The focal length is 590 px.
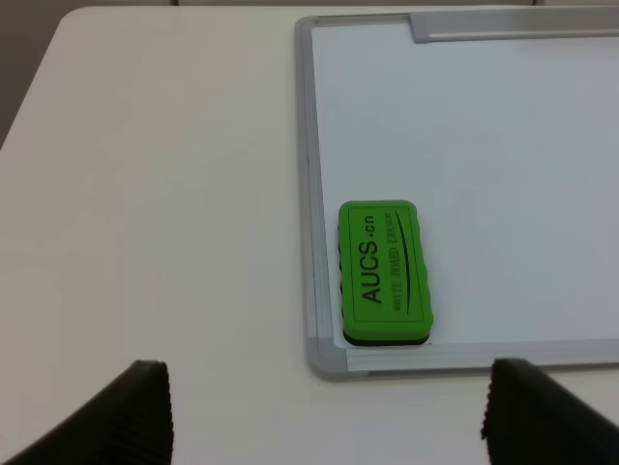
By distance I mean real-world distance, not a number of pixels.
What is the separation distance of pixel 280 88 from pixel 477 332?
284 millimetres

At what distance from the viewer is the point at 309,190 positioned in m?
0.47

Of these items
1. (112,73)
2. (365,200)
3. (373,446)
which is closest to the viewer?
(373,446)

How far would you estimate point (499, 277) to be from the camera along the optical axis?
42.4 cm

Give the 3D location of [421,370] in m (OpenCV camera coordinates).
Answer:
(0.073, 0.091, 0.384)

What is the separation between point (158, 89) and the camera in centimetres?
54.4

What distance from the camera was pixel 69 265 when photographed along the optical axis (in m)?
0.43

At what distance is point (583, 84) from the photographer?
54.6 cm

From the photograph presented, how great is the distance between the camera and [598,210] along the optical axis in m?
0.46

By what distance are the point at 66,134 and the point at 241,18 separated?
0.22 meters

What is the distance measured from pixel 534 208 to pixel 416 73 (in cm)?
17.8

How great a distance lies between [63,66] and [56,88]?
0.03 m

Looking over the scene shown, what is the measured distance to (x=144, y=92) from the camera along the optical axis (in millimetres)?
543

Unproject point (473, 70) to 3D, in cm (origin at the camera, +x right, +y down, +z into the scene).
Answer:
(15.6, -15.0, 55.9)

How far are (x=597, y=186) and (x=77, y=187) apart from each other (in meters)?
0.41

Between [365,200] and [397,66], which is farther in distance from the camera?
[397,66]

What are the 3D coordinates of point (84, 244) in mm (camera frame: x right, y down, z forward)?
(-167, 11, 442)

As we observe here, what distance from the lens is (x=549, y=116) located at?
1.708 feet

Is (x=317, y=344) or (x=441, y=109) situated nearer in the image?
(x=317, y=344)

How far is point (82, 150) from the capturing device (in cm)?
49.9

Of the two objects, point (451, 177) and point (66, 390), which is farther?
point (451, 177)

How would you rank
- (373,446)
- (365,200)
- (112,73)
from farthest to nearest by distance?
1. (112,73)
2. (365,200)
3. (373,446)

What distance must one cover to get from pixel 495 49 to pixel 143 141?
345 millimetres
